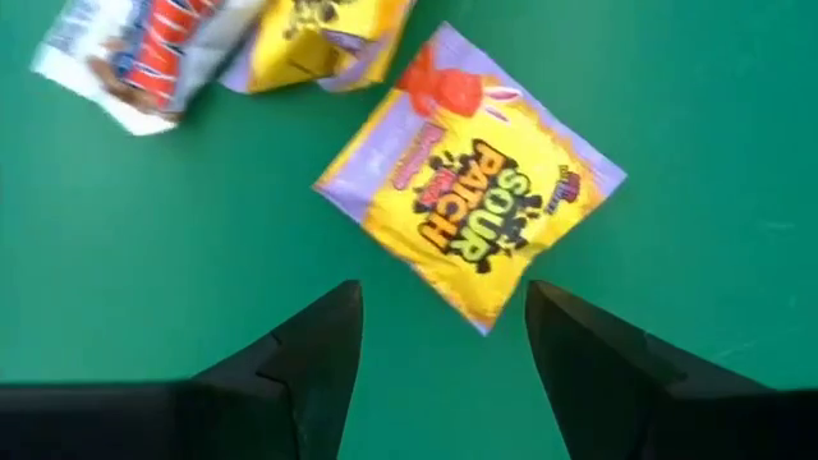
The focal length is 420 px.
Seen by the camera, which item is not farther left, the yellow Sour Patch packet at [469, 196] or the white-and-red wrapper? the yellow Sour Patch packet
In the camera image, is it false that the yellow Sour Patch packet at [469, 196] isn't on the white-and-red wrapper's left? no
